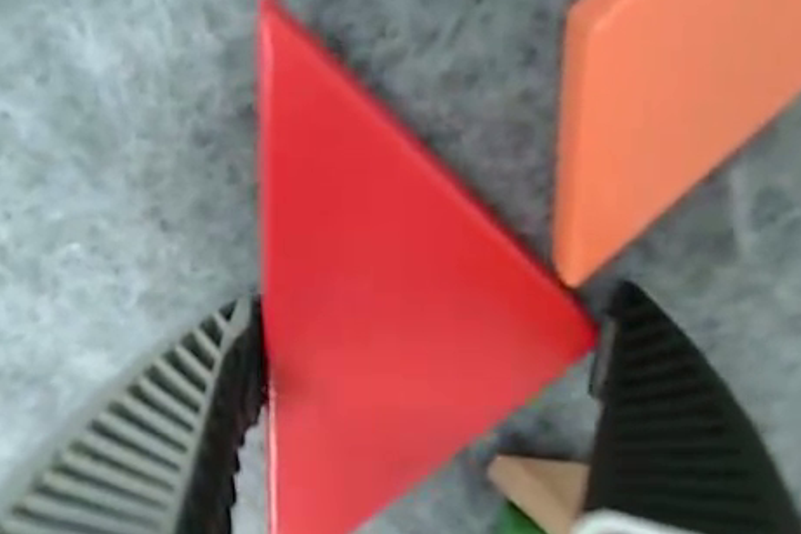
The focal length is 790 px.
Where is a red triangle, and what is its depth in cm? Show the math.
Location: (416, 324)
Edges: (265, 289), (555, 280)
Size in pixels = sqrt((555 - 265)^2 + (289 - 280)^2) = 290 px
Actual size ≈ 4.4 cm
Distance from the camera = focal length * actual size / size in pixels = 790 * 4.4 / 290 = 12.0 cm
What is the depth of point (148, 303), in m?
0.123
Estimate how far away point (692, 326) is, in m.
0.127
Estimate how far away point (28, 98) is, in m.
0.106
